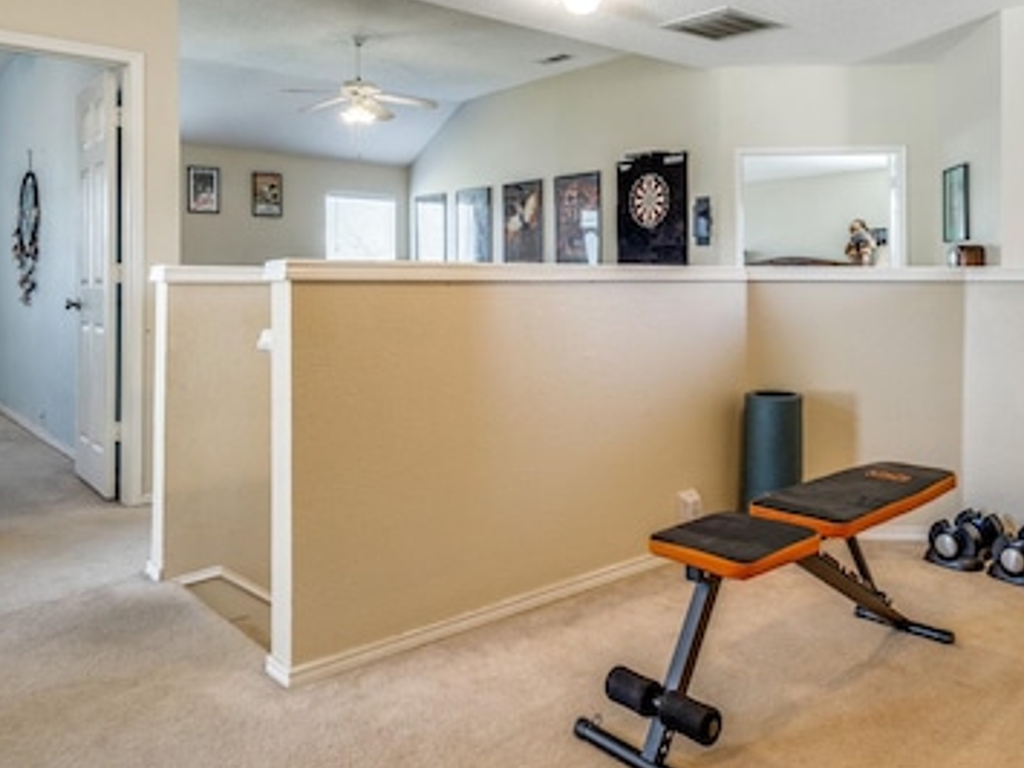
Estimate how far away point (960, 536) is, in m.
3.209
